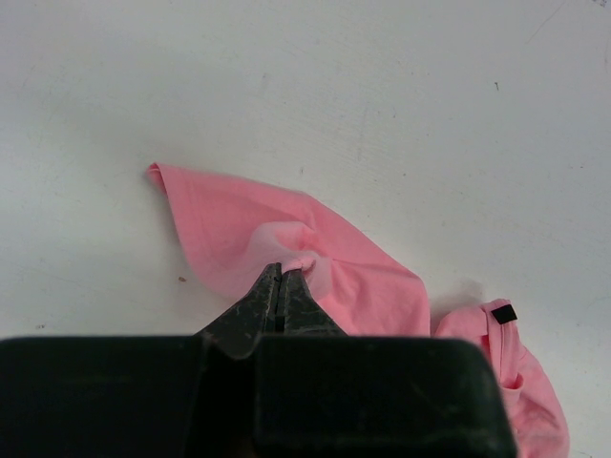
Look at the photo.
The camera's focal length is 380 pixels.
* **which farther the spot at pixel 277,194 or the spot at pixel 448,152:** The spot at pixel 448,152.
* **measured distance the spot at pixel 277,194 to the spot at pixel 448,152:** 20.1 centimetres.
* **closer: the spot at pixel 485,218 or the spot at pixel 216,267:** The spot at pixel 216,267.
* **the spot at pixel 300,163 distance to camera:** 37.1 centimetres.
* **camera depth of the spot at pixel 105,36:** 33.3 centimetres.
